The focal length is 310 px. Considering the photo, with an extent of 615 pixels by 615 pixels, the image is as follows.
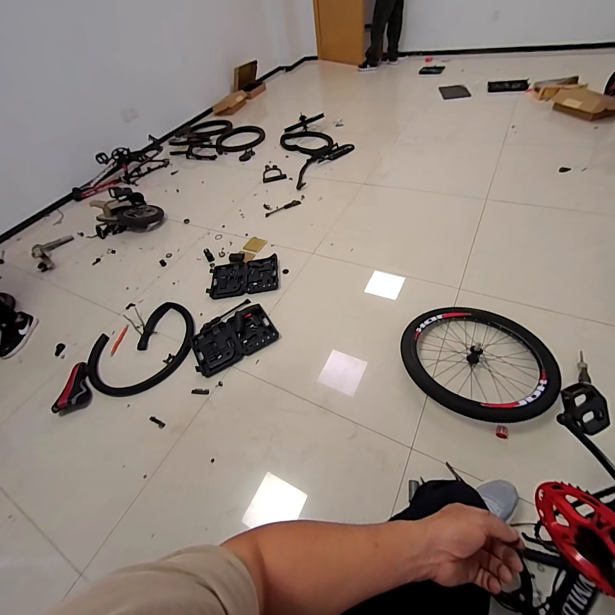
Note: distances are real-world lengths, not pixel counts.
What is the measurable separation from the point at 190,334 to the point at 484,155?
231.7cm

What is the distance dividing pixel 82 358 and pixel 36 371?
0.668 feet

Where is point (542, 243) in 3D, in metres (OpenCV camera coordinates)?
(1.219, -0.332, 1.587)

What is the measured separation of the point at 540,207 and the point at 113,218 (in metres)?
2.73

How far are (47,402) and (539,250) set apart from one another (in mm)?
2429

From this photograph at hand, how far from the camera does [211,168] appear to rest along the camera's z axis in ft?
8.62

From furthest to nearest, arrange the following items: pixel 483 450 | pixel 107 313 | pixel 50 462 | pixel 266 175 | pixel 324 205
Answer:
pixel 266 175 → pixel 324 205 → pixel 107 313 → pixel 50 462 → pixel 483 450

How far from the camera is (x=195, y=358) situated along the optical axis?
1361mm

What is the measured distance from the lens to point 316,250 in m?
1.78

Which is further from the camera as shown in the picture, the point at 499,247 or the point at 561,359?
the point at 499,247

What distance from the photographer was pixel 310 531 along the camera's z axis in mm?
364

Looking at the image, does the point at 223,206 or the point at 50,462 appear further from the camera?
the point at 223,206

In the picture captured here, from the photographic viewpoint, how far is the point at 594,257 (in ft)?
4.77

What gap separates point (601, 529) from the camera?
1.457 feet

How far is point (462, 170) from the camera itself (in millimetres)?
2098

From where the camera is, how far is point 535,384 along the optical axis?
3.393 ft

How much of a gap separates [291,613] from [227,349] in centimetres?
113.0

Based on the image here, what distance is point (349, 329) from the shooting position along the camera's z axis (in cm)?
135.1

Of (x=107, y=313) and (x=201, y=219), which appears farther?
(x=201, y=219)

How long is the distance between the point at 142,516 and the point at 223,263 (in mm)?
1215

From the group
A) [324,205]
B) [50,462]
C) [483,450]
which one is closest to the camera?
[483,450]

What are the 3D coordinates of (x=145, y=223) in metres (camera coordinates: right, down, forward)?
(-1.138, -0.585, 2.139)

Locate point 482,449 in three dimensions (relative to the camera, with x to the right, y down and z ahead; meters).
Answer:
(0.567, 0.461, 0.992)
